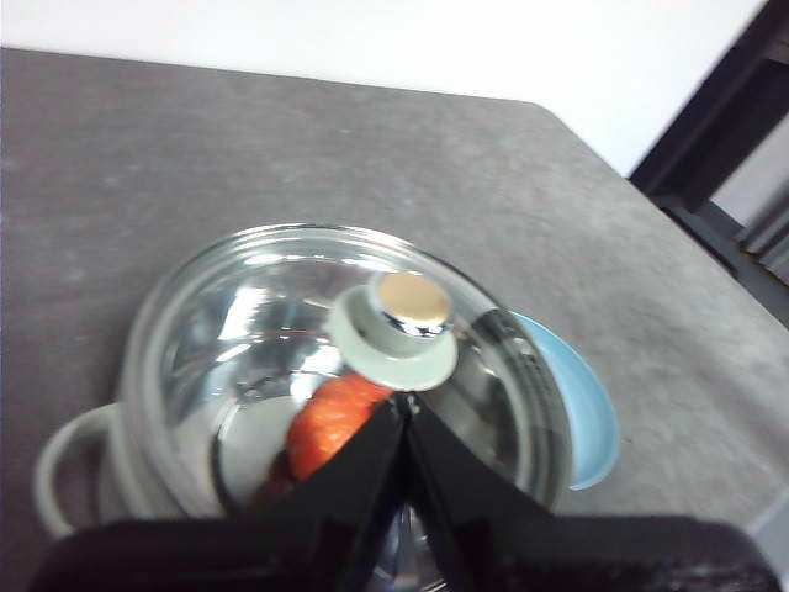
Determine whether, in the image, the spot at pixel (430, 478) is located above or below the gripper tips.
below

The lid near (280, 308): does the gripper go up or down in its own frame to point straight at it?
down

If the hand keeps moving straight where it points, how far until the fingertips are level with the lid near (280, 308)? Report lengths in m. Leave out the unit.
0.245

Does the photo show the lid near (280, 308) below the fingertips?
no

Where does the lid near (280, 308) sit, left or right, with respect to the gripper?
left

